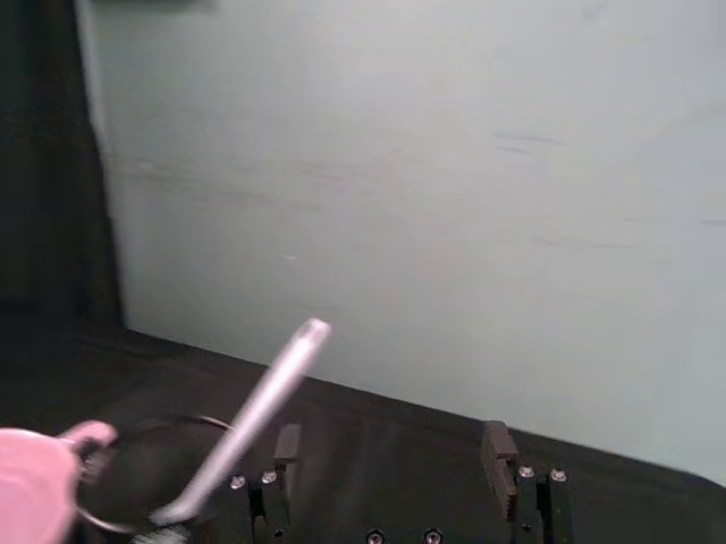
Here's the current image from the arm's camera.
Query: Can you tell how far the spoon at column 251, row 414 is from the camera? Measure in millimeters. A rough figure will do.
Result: 250 mm
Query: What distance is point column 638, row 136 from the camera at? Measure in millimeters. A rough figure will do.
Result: 621 mm
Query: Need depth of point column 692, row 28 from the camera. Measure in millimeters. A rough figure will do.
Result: 569 mm
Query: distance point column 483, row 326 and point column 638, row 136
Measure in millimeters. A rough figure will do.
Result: 367 mm
